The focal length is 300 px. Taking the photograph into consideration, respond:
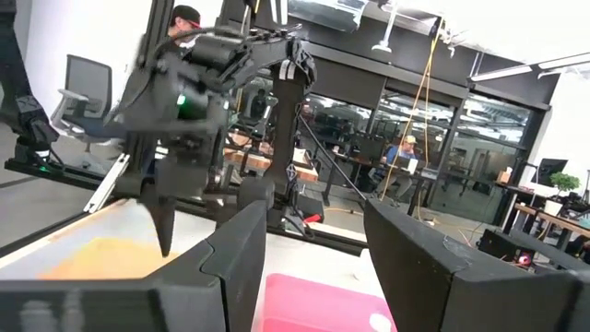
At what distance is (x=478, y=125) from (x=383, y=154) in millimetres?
1780

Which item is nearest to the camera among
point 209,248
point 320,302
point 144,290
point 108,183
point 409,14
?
point 144,290

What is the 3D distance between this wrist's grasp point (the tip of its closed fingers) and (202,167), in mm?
224

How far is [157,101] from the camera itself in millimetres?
286

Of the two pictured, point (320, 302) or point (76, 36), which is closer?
point (320, 302)

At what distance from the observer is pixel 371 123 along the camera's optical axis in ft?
14.867

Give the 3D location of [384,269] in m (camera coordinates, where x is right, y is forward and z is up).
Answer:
(0.027, 0.089, -0.032)

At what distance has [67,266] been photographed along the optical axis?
33.6 centimetres

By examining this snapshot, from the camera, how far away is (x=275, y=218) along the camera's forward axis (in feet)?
2.393

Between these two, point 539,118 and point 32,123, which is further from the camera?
point 539,118

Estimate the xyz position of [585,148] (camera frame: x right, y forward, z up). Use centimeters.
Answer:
(386.7, 391.1, 18.4)

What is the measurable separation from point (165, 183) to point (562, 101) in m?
5.669

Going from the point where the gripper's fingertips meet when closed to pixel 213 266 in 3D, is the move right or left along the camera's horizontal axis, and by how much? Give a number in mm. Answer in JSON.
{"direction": "left", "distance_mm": 27}

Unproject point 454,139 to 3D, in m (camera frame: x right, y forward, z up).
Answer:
(2.468, 4.539, 0.355)

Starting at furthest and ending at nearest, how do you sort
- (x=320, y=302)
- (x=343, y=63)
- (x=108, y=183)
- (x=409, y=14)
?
(x=343, y=63) > (x=409, y=14) > (x=108, y=183) > (x=320, y=302)

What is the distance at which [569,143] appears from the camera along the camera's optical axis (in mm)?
4073

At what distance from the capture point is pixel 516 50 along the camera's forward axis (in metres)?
3.973

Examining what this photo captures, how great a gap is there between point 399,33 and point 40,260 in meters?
4.799

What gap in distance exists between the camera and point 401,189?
14.347 feet

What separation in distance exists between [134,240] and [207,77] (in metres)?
0.367

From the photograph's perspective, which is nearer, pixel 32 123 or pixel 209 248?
pixel 209 248

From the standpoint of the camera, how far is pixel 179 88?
0.965 ft

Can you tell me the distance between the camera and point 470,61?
14.231 ft

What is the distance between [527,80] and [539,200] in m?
2.137

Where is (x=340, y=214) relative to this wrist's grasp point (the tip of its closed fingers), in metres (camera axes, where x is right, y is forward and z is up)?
(0.560, 3.491, -0.598)

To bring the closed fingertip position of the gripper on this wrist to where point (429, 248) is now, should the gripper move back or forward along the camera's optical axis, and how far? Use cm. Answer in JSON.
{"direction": "back", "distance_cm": 4.1}

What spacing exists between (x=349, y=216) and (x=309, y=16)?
2.798 meters
